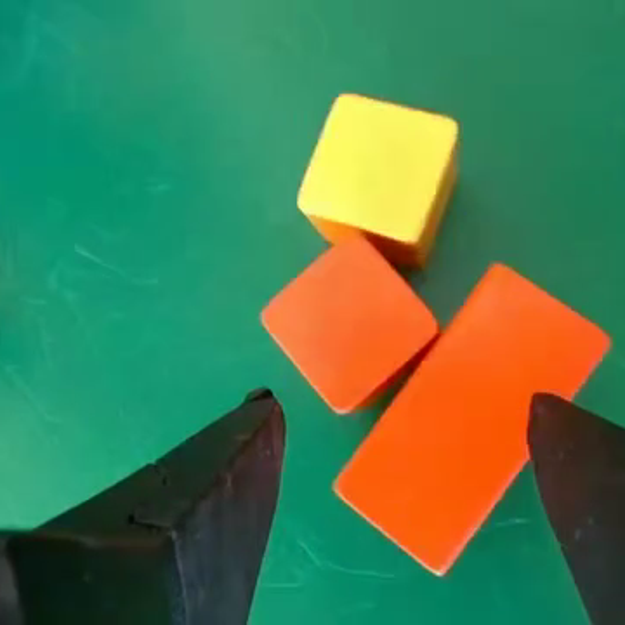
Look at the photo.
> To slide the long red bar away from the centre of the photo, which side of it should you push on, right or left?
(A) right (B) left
(B) left
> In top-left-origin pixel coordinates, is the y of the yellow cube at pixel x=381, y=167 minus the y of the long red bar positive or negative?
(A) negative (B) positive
(A) negative
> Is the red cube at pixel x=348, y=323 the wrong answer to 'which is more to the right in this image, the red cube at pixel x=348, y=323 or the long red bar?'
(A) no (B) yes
(B) yes
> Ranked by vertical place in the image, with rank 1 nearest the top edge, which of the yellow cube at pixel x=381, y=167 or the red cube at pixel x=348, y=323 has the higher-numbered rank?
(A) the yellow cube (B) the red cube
(B) the red cube
